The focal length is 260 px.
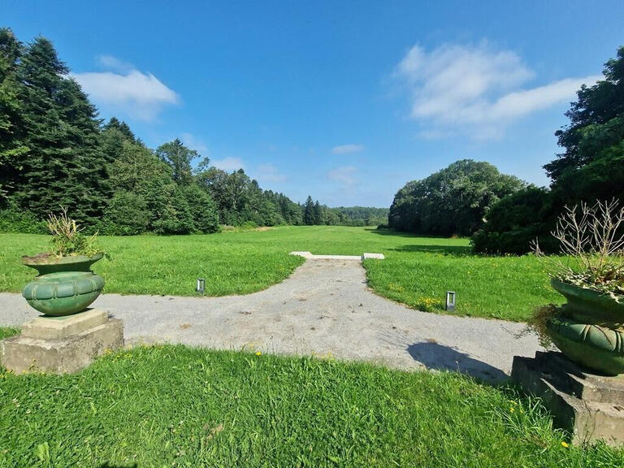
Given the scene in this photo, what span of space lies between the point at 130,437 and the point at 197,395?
23.1 inches

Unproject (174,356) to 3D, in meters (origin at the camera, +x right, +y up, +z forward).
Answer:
(-1.76, -1.56, 3.31)

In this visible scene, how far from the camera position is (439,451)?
1948 millimetres

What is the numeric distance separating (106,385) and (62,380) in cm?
50

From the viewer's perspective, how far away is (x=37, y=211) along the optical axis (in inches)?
1081

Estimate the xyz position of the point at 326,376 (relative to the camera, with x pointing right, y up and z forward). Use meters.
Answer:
(0.16, -1.59, 2.88)

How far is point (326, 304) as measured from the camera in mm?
5773

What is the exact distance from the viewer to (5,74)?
2711cm

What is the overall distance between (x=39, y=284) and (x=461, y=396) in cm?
476

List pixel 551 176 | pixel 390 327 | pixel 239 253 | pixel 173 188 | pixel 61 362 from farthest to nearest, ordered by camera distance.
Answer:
pixel 173 188, pixel 551 176, pixel 239 253, pixel 390 327, pixel 61 362

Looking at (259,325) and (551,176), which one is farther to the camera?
(551,176)

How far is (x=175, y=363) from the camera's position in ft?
10.2

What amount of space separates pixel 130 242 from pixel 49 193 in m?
17.5

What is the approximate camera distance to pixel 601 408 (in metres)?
1.95

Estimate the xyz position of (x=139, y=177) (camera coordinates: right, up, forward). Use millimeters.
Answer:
(-24330, 7957, 36500)

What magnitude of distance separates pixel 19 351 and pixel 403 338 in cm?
490

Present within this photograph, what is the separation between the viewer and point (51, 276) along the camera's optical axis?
311cm

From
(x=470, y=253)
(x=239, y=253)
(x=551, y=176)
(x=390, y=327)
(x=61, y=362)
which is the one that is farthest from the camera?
(x=551, y=176)

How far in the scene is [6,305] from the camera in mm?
5660

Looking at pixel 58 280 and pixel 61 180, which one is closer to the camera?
pixel 58 280

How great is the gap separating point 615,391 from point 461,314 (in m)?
3.35

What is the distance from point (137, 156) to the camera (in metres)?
38.4

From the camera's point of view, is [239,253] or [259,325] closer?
[259,325]
